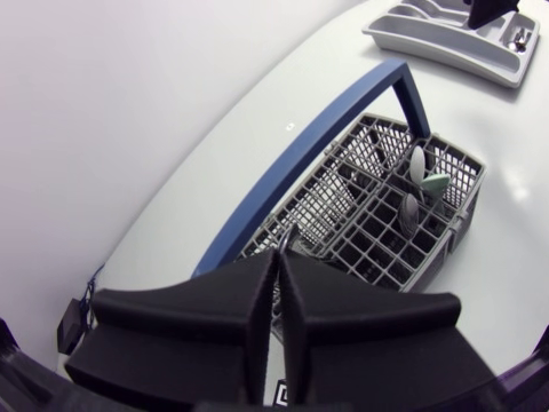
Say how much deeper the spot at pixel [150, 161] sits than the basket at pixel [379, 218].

46.9 centimetres, approximately.

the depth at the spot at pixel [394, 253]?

17.9 centimetres, roughly.

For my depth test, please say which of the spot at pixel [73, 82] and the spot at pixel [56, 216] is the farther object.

The spot at pixel [56, 216], by depth.

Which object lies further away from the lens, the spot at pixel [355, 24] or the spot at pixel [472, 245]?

the spot at pixel [355, 24]

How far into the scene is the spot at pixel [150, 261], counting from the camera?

Its depth is about 57.3 centimetres.

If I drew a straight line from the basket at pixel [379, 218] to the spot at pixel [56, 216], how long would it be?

Straight line: 82.4 centimetres.

